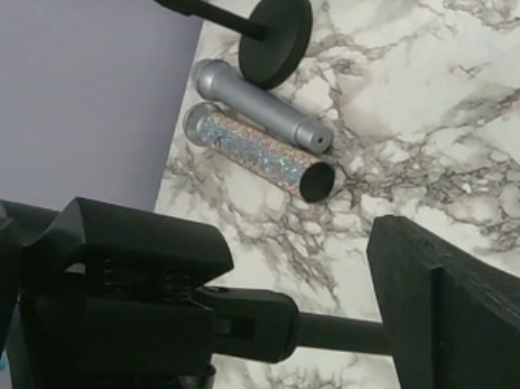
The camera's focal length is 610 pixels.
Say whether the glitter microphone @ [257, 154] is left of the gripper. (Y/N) N
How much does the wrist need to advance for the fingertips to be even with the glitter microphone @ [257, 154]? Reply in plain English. The forward distance from the fingertips along the tool axis to the glitter microphone @ [257, 154] is 28.8 centimetres.
